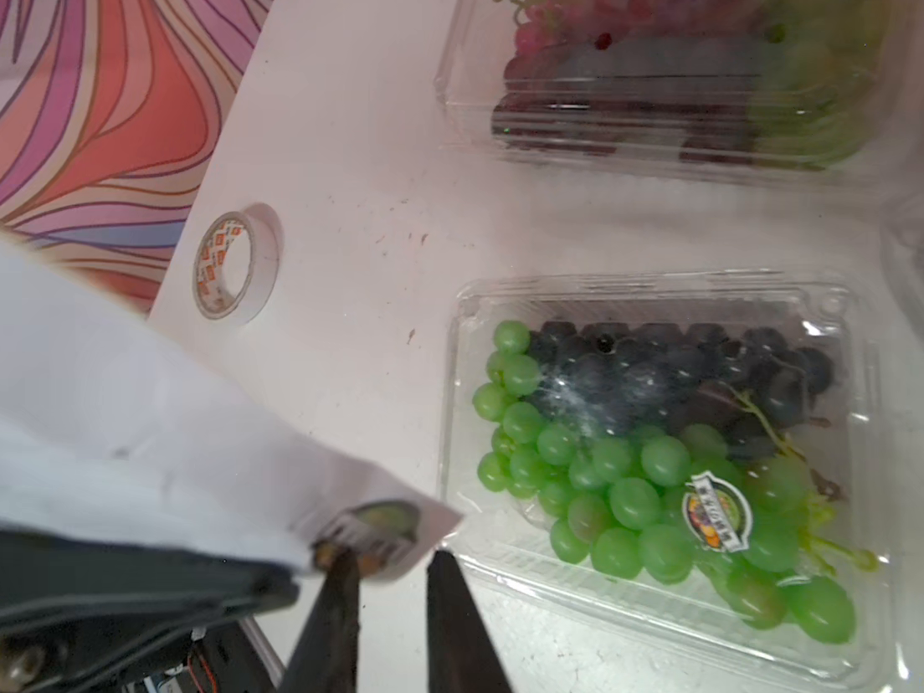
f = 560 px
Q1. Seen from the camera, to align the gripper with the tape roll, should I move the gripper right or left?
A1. left

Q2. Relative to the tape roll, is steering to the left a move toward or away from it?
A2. toward

